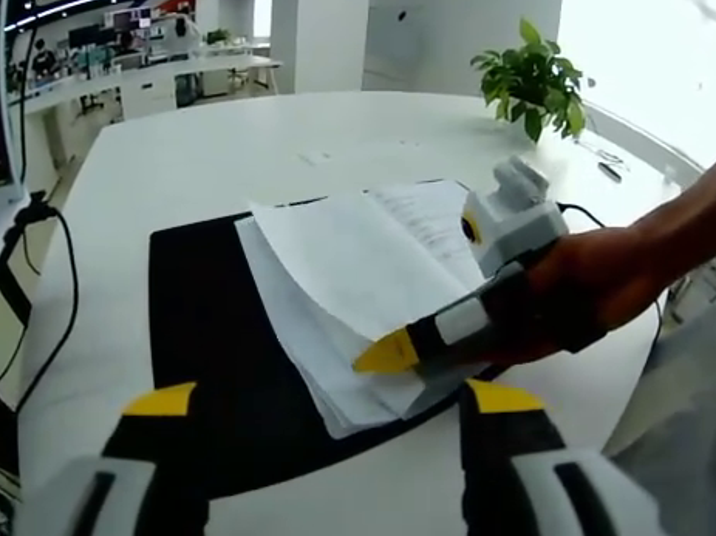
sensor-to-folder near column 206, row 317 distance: 0.270 m
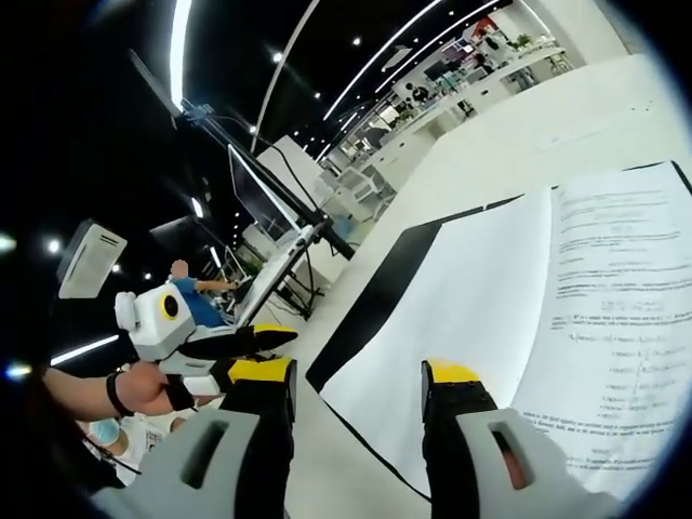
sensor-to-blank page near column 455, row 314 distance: 0.194 m
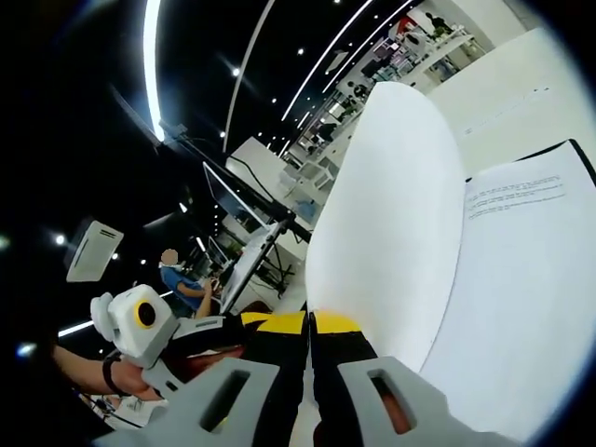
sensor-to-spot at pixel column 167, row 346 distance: 0.137 m
